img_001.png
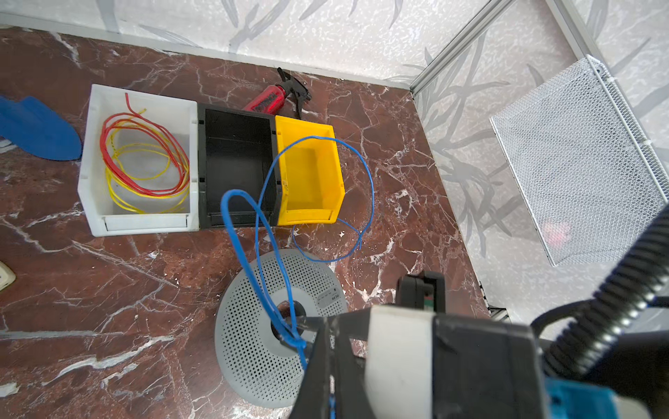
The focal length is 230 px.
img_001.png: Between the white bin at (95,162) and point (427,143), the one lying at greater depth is point (427,143).
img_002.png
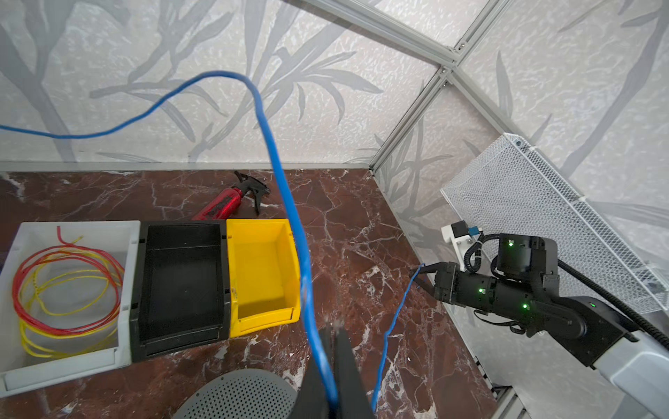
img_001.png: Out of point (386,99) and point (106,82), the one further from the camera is point (386,99).
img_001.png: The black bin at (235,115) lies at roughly 394mm from the camera.
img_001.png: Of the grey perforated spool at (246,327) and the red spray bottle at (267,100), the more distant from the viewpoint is the red spray bottle.
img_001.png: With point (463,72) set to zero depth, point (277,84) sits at -207mm.
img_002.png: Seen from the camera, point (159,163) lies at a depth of 526mm.
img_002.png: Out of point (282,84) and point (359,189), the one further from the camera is point (359,189).
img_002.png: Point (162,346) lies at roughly 330mm from the camera.
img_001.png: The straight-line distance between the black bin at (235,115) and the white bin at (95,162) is 193mm.
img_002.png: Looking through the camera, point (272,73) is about 489mm away.
